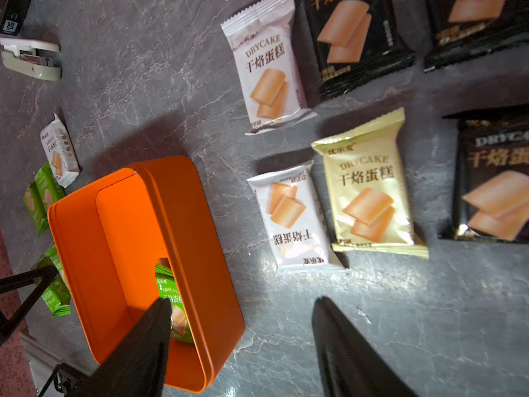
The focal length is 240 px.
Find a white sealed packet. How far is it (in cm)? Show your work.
Location: (266, 63)
Edges: (255, 3), (289, 117)
Span in the image = sqrt((289 - 255)^2 + (117 - 3)^2) = 119 px
Real span: about 8.2 cm
Distance = focal length * real span / span in the image = 240 * 8.2 / 119 = 16.5 cm
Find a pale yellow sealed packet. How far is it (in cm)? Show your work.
Location: (370, 183)
Edges: (357, 126), (379, 251)
Span in the image = sqrt((379 - 357)^2 + (251 - 126)^2) = 127 px
Real span: about 7.6 cm
Distance = focal length * real span / span in the image = 240 * 7.6 / 127 = 14.4 cm
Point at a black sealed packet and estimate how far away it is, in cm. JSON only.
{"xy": [513, 176], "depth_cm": 11.9}
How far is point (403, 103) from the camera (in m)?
0.150
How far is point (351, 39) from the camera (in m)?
0.145
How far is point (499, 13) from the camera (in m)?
0.114
